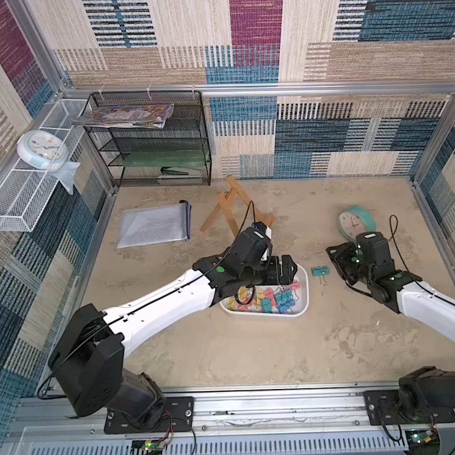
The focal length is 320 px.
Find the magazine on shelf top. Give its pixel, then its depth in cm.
(115, 115), 88.4 cm
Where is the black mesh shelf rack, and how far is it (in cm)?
(177, 153), 112.2 cm
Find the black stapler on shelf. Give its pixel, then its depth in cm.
(168, 171), 112.8 cm
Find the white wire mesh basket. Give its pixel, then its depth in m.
(17, 204), 0.714 m
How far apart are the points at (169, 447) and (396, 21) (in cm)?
116.1
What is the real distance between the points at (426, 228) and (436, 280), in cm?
19.6
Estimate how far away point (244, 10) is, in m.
0.800
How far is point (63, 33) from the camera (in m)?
0.833
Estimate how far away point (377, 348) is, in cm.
84.5
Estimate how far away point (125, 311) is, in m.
0.469
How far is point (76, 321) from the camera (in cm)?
44.7
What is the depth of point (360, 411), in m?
0.764
